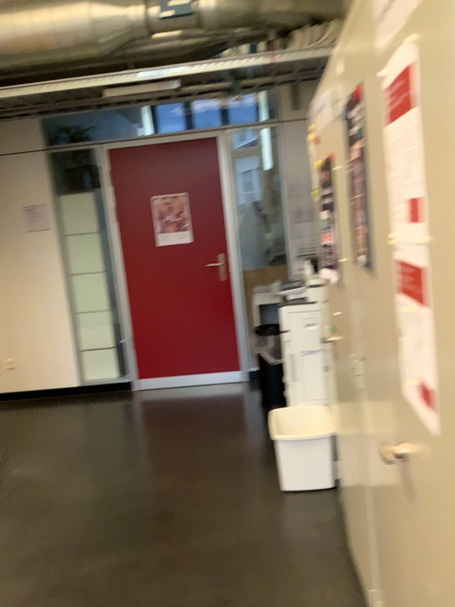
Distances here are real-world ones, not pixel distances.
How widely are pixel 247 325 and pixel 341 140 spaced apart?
3.20 meters

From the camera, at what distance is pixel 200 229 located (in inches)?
184

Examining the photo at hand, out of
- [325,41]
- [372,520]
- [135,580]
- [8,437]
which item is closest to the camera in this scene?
[372,520]

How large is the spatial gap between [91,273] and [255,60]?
2.43 m

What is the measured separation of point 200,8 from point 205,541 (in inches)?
116

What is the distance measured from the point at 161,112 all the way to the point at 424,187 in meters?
4.04

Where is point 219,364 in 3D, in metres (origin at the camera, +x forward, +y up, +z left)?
(4.87, -0.54, 0.08)

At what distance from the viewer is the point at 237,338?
4807 millimetres

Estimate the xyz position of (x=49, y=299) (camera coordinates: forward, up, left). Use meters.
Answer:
(4.85, 0.04, 1.57)

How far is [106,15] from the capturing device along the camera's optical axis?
326cm

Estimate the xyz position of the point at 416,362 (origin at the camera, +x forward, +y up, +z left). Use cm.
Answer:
(94, -10, -32)

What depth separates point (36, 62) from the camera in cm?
341

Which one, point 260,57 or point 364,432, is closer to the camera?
point 364,432

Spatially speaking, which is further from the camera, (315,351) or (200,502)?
(315,351)

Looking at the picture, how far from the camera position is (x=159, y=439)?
3773 millimetres

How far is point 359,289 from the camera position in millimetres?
1605

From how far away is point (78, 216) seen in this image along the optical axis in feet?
15.9

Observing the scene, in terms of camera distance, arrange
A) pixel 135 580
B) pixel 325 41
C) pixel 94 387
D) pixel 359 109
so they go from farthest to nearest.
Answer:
pixel 94 387 > pixel 325 41 > pixel 135 580 > pixel 359 109

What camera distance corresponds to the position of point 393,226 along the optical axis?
1018mm

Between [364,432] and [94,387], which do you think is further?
[94,387]

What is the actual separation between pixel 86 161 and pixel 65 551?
3301 mm

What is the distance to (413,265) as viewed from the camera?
2.98ft

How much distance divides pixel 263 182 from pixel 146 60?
1.54m
